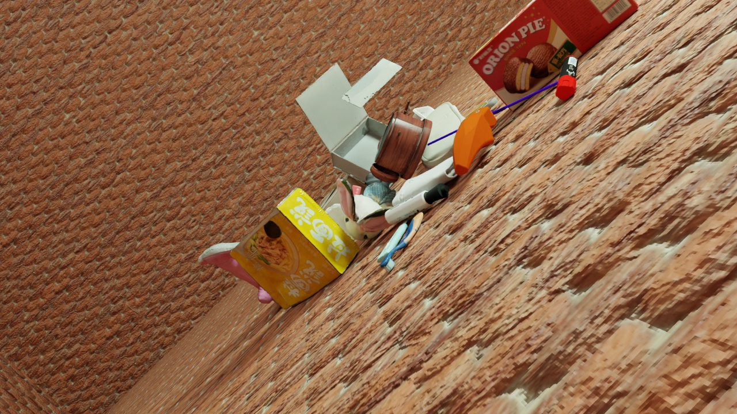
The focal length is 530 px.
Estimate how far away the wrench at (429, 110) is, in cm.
113.8
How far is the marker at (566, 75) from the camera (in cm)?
73.0
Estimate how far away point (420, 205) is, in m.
0.788
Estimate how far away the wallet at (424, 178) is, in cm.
84.4
